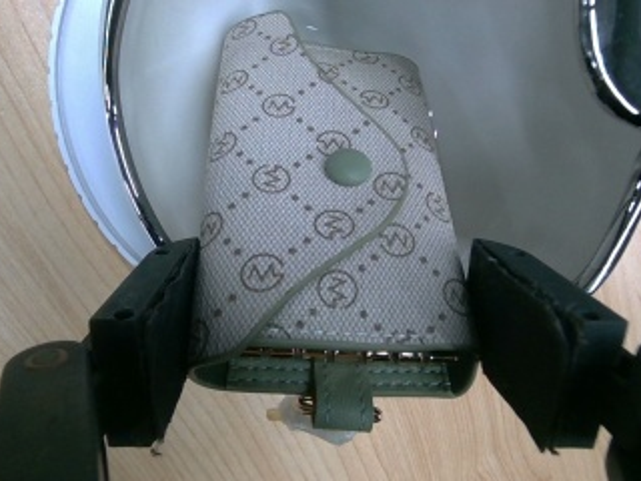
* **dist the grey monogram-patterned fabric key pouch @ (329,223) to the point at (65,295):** 4.7 inches
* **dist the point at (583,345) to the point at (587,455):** 11.7 inches
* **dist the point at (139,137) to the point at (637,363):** 4.1 inches
